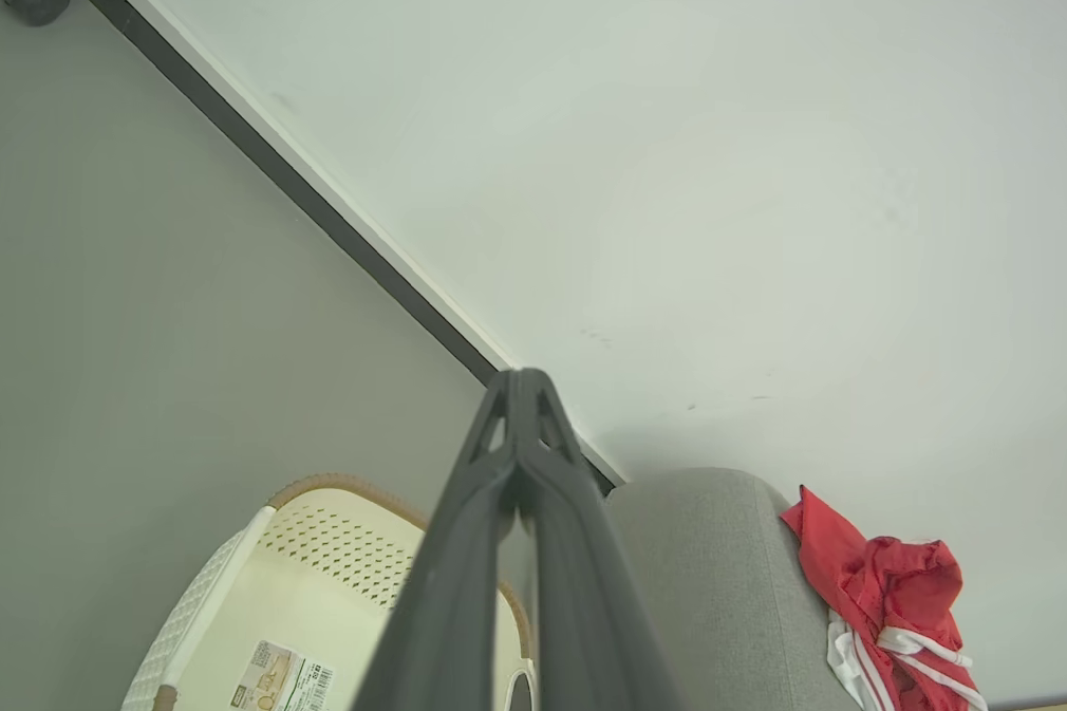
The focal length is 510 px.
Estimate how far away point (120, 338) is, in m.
0.45
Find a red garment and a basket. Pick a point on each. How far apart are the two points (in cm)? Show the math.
Red garment: pixel (885, 581), depth ≈ 52.3 cm
Basket: pixel (270, 634), depth ≈ 45.9 cm
Gap across the image ≈ 61.5 cm
Depth gap = 52.3 − 45.9 = 6.4 cm
Straight-line distance = √(gap across the image² + depth gap²) = √(61.5² + 6.4²) = 61.8 cm
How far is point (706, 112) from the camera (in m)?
0.52
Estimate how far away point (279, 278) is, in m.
0.60
